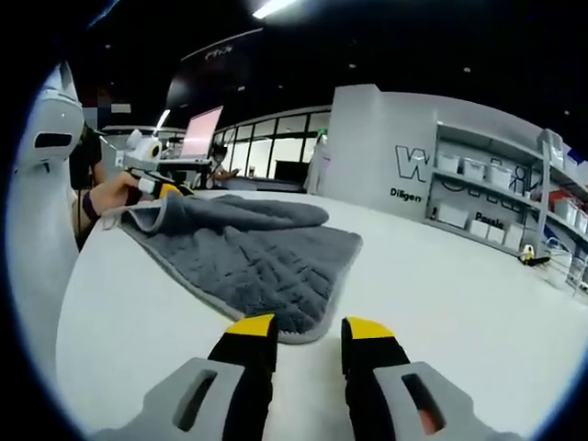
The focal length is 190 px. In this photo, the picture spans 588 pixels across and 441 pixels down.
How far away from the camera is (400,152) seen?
7.655 ft

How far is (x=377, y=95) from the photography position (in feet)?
7.439

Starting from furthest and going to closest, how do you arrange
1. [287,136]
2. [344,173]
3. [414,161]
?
1. [287,136]
2. [344,173]
3. [414,161]

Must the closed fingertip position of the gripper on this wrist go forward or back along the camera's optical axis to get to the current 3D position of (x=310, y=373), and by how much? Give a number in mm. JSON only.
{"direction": "back", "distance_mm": 40}

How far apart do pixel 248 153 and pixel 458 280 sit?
569.0 centimetres

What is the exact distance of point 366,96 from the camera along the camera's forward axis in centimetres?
233.8

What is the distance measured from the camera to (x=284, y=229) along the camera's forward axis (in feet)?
1.095

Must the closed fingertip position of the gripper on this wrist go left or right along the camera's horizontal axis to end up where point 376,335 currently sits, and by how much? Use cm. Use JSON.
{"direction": "right", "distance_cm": 2.4}

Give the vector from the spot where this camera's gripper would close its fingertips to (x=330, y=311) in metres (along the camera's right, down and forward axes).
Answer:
(0.009, 0.009, 0.017)

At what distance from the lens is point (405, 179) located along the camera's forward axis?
92.25 inches

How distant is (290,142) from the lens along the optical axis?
4.148 m

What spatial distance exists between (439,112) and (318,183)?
2.161 m

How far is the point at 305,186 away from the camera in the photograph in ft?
9.106

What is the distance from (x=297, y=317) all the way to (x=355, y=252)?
181 millimetres

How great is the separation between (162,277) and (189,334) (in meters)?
0.083

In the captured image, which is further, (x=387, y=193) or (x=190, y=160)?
(x=387, y=193)

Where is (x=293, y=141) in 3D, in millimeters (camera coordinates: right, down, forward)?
(-249, -2034, 4100)

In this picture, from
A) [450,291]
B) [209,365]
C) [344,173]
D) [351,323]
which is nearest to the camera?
[209,365]

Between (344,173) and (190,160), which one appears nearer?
(190,160)

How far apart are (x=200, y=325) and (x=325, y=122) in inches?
163.21

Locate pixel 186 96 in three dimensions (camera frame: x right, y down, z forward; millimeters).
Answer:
(-570, -643, 640)

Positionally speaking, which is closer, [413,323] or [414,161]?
[413,323]

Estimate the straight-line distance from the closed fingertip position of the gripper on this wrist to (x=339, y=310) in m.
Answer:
0.033

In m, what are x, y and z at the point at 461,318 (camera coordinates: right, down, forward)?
(0.165, 0.093, 0.139)

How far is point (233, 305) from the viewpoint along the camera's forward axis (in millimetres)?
132

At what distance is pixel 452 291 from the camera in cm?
19.7

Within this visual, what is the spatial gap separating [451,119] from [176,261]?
10.148 ft
